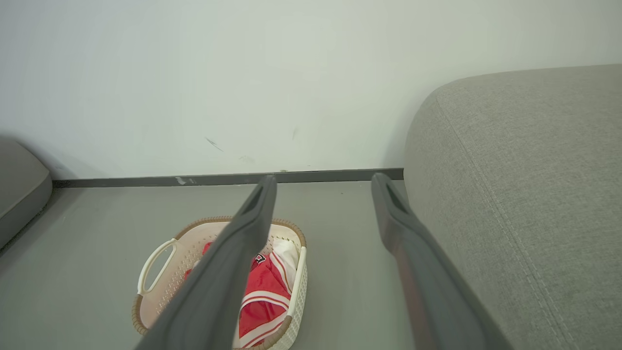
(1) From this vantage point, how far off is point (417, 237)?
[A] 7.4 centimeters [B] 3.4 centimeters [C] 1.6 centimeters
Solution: A
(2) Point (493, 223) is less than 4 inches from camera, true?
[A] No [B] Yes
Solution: A
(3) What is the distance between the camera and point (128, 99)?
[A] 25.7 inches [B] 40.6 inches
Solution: A
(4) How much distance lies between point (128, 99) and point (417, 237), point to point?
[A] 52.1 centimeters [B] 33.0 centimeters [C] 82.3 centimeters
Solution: C
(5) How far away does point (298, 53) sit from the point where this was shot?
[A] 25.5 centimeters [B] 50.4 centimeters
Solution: B
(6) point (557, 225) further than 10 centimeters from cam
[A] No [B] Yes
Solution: B
